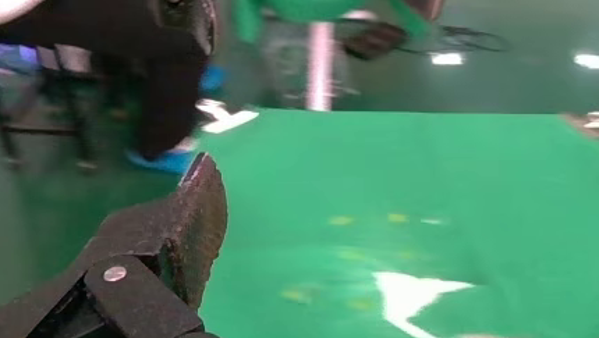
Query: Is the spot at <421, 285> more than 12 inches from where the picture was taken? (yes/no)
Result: yes
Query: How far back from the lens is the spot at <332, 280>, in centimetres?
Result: 65.1 centimetres
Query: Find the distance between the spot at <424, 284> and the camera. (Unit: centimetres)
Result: 64.4 centimetres
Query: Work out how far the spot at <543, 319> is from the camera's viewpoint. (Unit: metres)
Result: 0.607 metres
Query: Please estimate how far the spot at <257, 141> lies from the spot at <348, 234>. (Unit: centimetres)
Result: 21.3 centimetres
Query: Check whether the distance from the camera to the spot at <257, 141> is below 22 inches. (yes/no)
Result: no
